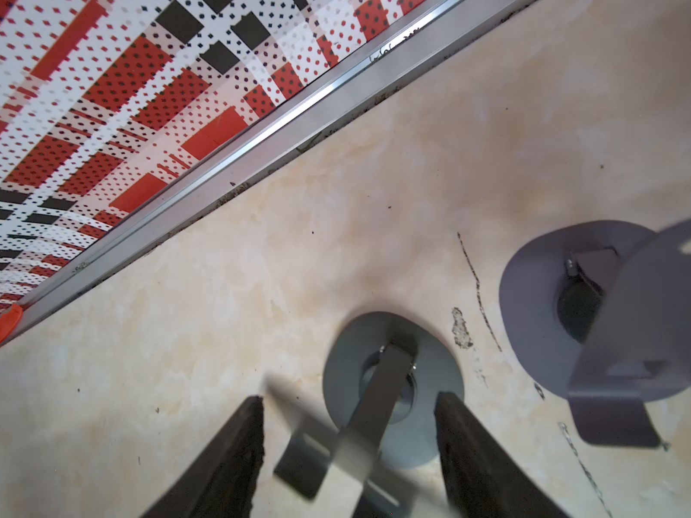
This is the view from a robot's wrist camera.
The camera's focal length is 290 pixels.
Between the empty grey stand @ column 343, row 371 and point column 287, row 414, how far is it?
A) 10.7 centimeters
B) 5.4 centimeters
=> B
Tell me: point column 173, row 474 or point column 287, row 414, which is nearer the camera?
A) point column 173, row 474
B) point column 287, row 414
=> B
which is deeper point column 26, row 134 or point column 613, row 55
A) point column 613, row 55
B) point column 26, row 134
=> B
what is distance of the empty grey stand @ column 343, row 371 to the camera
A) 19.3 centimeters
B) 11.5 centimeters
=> A
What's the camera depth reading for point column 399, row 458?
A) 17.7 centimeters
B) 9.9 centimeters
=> A
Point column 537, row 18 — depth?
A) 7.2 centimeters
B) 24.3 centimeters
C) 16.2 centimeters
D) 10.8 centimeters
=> C
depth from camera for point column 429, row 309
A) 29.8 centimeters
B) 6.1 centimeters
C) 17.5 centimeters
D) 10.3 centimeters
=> C
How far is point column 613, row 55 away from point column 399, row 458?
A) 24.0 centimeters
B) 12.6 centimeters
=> A
